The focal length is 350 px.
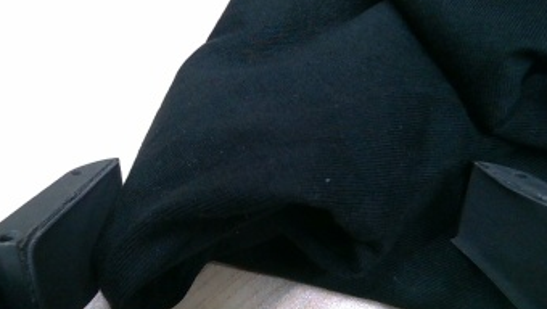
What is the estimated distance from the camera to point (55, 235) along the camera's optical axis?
65 mm

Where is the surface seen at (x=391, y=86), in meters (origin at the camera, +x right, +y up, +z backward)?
(0.032, 0.018, -0.095)

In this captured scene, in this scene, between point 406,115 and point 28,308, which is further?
point 406,115

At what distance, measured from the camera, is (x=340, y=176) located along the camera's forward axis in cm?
8.3

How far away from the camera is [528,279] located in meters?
0.077

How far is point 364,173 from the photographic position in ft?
0.283

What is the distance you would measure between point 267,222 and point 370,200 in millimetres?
27

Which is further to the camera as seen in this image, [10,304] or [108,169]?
[108,169]

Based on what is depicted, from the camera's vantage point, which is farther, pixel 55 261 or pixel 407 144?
pixel 407 144

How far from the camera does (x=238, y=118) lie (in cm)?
8.4

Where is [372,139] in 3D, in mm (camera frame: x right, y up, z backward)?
(25, 4, -89)

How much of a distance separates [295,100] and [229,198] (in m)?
0.030

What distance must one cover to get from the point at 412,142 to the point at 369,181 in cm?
1.8

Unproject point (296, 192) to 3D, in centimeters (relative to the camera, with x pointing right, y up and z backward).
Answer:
(0.5, -0.8, -7.8)

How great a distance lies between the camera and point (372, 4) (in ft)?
0.420

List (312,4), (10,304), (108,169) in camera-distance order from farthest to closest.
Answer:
(312,4), (108,169), (10,304)

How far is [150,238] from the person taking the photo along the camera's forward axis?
0.077 metres

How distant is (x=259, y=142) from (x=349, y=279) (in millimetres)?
47

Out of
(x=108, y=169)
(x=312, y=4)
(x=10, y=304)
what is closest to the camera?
(x=10, y=304)

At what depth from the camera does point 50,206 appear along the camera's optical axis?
0.223 ft

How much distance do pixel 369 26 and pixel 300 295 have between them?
3.32 inches

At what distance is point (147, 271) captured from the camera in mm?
77

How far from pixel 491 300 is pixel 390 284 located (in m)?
0.025
